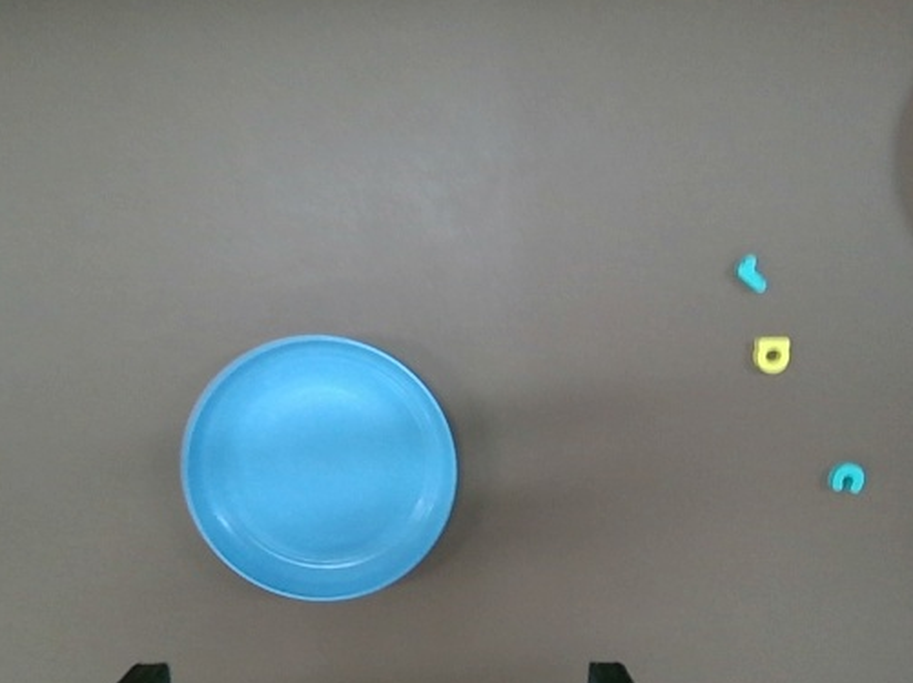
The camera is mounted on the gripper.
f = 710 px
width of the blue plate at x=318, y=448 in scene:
0.199 meters
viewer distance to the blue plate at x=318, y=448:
0.530 meters
